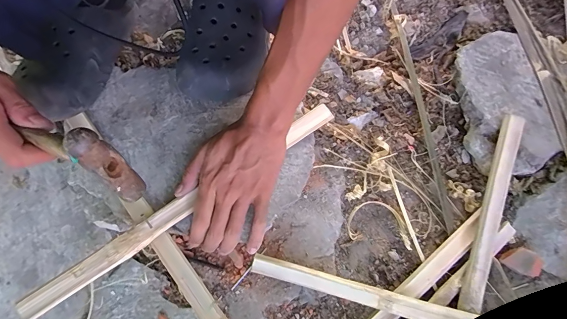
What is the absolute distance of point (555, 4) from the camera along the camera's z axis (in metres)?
0.53

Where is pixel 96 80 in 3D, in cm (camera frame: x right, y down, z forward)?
(-24.6, -10.5, 43.2)

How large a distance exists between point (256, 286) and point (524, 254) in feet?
1.16

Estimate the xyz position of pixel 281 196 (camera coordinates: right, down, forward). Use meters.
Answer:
(-0.003, 0.046, 0.403)

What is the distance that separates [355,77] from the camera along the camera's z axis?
1.672 feet

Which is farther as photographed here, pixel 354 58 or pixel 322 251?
pixel 354 58

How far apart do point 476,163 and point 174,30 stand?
0.51 meters

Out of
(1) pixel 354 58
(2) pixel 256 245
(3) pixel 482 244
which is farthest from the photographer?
(1) pixel 354 58

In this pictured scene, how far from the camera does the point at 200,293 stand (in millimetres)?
352

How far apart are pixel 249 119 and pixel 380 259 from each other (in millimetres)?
258

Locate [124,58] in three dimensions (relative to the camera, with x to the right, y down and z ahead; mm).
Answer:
(-256, -162, 529)

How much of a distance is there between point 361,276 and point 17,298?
0.45 meters

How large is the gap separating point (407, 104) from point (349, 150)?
114 mm

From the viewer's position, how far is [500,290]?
1.421ft

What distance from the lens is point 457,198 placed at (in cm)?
46.0

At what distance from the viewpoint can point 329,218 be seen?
1.484 feet

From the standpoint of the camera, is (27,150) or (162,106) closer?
(27,150)

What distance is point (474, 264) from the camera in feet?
1.37

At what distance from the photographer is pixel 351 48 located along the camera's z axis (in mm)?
528

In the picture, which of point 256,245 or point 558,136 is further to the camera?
point 558,136

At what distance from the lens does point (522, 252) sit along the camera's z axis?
431mm

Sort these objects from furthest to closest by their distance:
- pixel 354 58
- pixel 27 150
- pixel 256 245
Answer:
pixel 354 58
pixel 256 245
pixel 27 150

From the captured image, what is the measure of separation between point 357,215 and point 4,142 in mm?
397
